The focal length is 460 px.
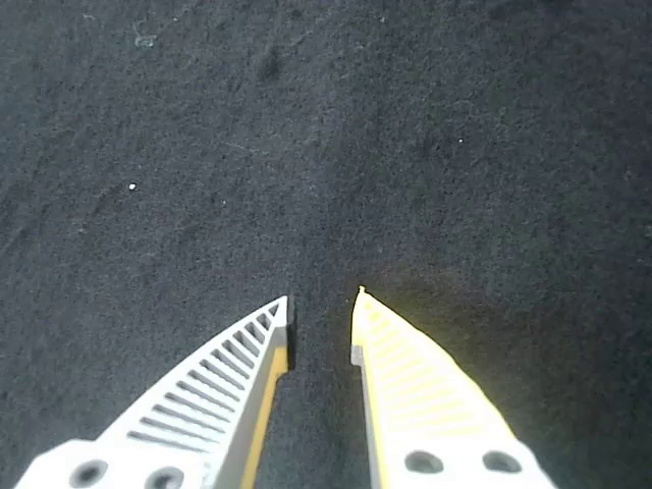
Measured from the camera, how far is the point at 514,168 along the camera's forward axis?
0.13m

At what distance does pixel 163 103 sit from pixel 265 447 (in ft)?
0.39

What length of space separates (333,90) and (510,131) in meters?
0.06

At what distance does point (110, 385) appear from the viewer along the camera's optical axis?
0.15 metres

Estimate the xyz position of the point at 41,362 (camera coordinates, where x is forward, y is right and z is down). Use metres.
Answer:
(0.162, -0.095, 0.043)

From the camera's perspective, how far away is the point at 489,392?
0.13 metres

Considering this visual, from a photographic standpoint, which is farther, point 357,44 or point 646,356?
point 357,44

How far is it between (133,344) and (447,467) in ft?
0.38

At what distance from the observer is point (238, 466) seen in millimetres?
83

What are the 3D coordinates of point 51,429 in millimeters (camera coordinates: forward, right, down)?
(158, -90, 65)

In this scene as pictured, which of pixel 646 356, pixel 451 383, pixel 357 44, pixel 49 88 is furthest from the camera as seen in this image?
pixel 49 88

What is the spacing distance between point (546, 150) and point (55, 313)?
0.17 meters

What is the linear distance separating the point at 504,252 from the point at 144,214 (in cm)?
11.7

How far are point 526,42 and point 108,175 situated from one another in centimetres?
14.3

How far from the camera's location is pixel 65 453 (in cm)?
7.3

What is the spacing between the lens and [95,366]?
0.16m

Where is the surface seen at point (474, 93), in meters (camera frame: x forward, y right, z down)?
(0.139, 0.047, -0.043)

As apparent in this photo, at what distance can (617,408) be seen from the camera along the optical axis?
11.9 centimetres

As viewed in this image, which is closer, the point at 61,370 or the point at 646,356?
the point at 646,356

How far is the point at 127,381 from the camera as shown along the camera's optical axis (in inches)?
6.03

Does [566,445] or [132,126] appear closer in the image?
[566,445]

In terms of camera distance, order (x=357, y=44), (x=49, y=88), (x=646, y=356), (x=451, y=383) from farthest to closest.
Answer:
1. (x=49, y=88)
2. (x=357, y=44)
3. (x=646, y=356)
4. (x=451, y=383)

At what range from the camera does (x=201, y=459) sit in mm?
72
